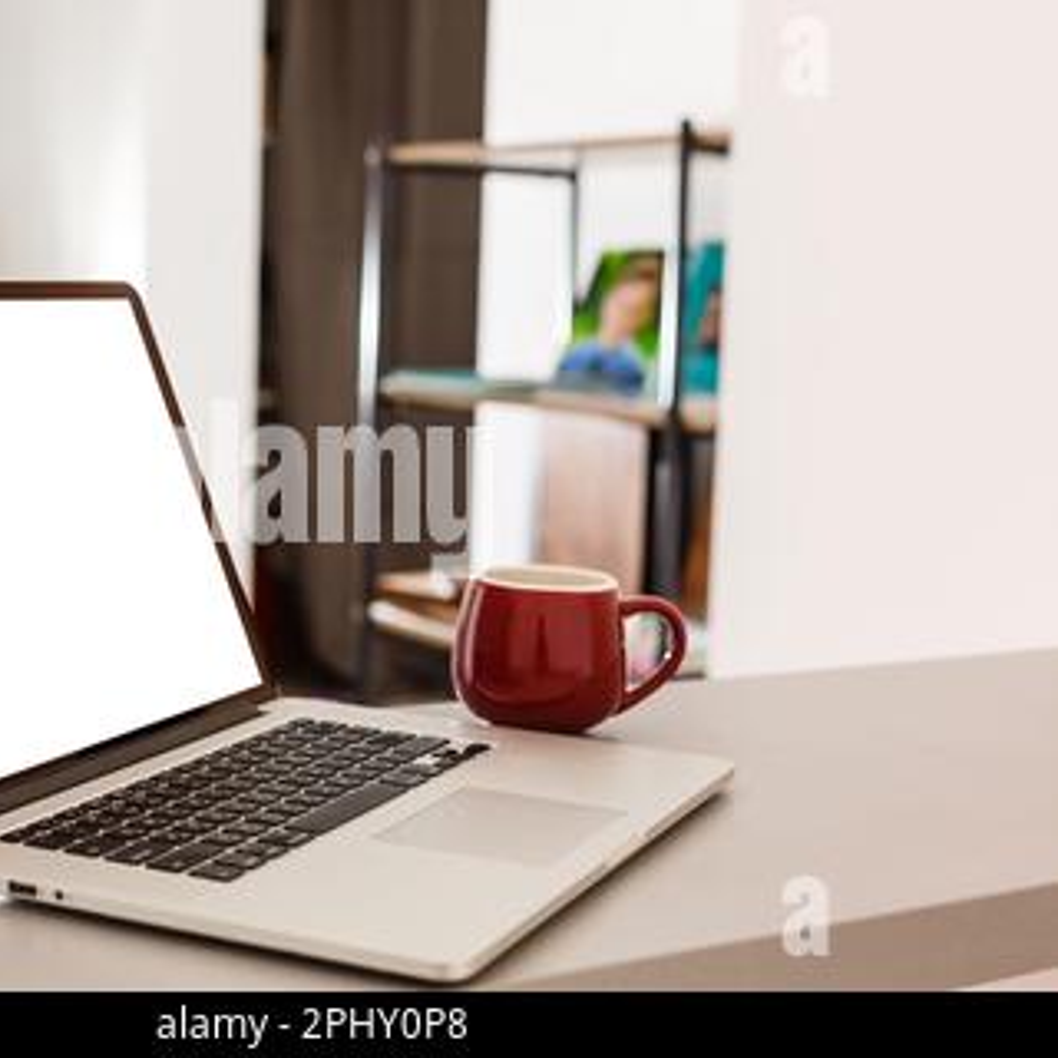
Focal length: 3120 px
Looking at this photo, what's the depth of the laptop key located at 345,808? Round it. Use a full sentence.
The distance between the lens and the laptop key located at 345,808 is 1.2 metres.

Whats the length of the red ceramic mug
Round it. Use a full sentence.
The span of the red ceramic mug along its longest direction is 0.1 metres.

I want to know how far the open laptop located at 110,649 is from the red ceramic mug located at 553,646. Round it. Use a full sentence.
A straight line from the open laptop located at 110,649 to the red ceramic mug located at 553,646 would be 0.2 metres long.

